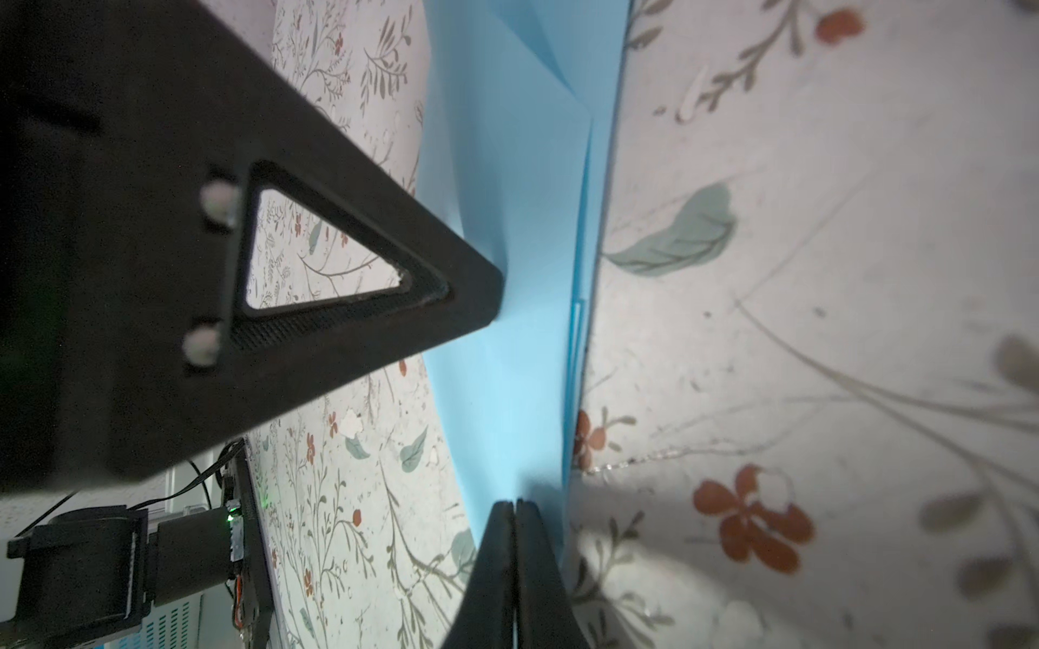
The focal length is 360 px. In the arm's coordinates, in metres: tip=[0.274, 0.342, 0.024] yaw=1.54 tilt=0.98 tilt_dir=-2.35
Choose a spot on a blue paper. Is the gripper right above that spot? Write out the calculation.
Blue paper: pixel (532, 197)
Where the gripper would land: (532, 515)
Error right in the picture: about 0.008 m
Error up in the picture: about 0.080 m
Picture right, in the arm's axes = (cos(yaw), sin(yaw)) = (cos(1.54), sin(1.54)) = (0.031, 1.000)
Picture up, in the arm's axes = (-sin(yaw), cos(yaw)) = (-1.000, 0.031)
Move = error right * picture right + error up * picture up = 0.008 * (0.031, 1.000) + 0.080 * (-1.000, 0.031) = (-0.080, 0.010) m
New position = tip + move = (0.274, 0.342) + (-0.080, 0.010) = (0.194, 0.352) m
Length of the move = sqrt((-0.080)^2 + 0.010^2) = 0.081 m
Lined up (within 0.02 m)? 0.081 >= 0.02, so no
